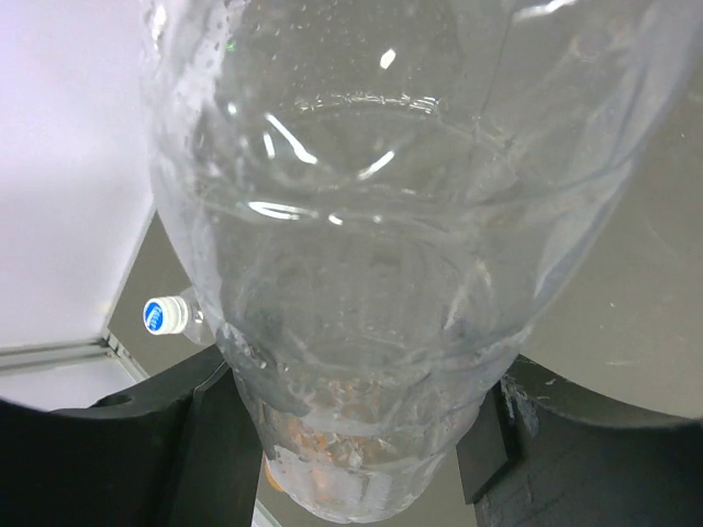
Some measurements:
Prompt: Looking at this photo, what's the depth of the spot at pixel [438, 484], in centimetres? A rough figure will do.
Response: Approx. 44 centimetres.

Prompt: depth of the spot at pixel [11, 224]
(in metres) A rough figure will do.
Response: Approx. 0.56 metres.

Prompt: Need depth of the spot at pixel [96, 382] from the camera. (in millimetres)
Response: Approx. 707 millimetres.

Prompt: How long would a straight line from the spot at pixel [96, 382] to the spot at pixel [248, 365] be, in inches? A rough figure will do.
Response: Approx. 30 inches.

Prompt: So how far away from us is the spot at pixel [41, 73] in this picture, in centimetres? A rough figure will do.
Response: Approx. 51 centimetres.

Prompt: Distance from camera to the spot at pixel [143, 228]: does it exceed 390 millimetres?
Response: Yes.

